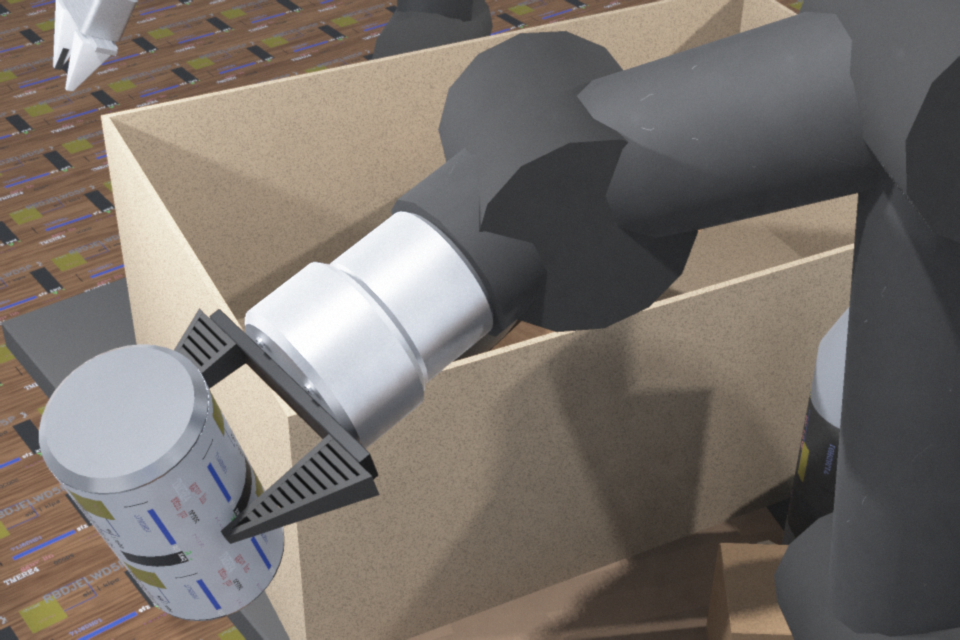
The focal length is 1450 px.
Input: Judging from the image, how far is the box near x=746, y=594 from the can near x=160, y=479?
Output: About 0.48 metres
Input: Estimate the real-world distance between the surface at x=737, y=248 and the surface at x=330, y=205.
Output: About 0.39 metres
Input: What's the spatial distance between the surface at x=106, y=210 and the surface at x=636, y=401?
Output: About 2.42 metres
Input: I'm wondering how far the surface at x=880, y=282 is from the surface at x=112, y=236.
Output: About 2.69 metres
